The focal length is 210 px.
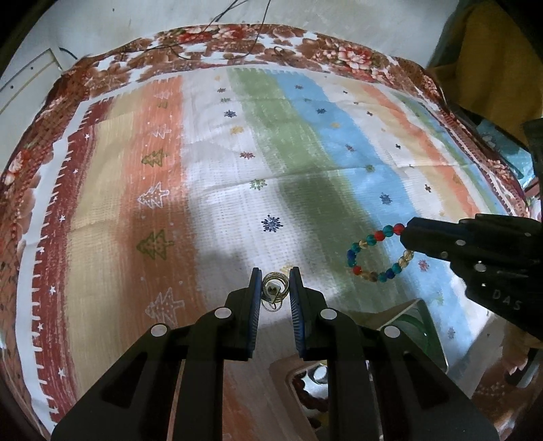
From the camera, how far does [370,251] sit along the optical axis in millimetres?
244

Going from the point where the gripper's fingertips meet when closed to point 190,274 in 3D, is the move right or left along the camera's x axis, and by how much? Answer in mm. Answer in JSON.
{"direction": "left", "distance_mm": 84}

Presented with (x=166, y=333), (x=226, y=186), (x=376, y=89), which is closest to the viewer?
(x=166, y=333)

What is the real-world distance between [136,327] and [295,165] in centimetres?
28.5

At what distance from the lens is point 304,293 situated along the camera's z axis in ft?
0.308

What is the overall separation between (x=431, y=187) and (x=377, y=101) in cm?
34.3

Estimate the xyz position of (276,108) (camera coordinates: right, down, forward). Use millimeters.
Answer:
(4, -226, 365)

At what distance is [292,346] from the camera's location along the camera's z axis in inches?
6.87

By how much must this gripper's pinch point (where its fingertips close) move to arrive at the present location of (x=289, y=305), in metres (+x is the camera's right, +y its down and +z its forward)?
(0.014, 0.045, 0.064)

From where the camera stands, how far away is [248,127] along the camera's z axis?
1.047 feet

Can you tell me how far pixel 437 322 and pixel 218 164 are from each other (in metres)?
0.376

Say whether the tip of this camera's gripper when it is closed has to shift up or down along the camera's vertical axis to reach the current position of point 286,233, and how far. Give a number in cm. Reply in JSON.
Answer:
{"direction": "up", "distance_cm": 2.5}

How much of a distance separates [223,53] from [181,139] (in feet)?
1.579

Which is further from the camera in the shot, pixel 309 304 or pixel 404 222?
pixel 404 222

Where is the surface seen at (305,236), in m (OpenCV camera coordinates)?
(0.035, 0.014, 0.237)

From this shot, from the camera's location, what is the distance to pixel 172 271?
189mm

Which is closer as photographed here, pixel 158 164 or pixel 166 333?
pixel 166 333

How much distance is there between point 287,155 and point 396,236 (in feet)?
0.656

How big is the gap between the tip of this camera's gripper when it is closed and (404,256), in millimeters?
99

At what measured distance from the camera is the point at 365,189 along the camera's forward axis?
0.296 meters

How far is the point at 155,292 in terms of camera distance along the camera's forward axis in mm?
174

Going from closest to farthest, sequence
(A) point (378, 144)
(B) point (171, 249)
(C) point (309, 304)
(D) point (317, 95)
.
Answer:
(C) point (309, 304) < (B) point (171, 249) < (A) point (378, 144) < (D) point (317, 95)

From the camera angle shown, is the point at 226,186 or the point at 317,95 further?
the point at 317,95

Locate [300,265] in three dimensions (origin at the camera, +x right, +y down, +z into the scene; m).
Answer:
(0.028, 0.044, 0.219)

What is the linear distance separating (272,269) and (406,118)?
62.5 cm

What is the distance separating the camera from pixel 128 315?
0.155m

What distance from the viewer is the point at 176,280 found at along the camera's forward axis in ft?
0.607
